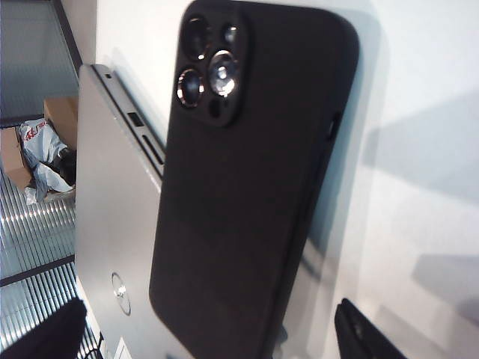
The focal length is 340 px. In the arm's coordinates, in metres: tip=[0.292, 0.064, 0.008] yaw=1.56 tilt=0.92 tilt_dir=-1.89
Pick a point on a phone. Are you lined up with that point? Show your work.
Phone: at (265, 70)
Where the gripper would land, going straight down: (337, 251)
Gap right in the picture ~ -0.027 m
Gap up in the picture ~ 0.065 m
Picture right, in the arm's axes = (cos(yaw), sin(yaw)) = (cos(1.56), sin(1.56)) = (0.011, 1.000)
Picture up, in the arm's axes = (-sin(yaw), cos(yaw)) = (-1.000, 0.011)
Move = gap right * picture right + gap up * picture up = -0.027 * (0.011, 1.000) + 0.065 * (-1.000, 0.011) = (-0.065, -0.026) m
New position = tip + move = (0.292, 0.064) + (-0.065, -0.026) = (0.227, 0.038) m
Length of the move = sqrt((-0.065)**2 + (-0.026)**2) = 0.070 m
Lined up (within 0.02 m)? 0.070 >= 0.02, so no
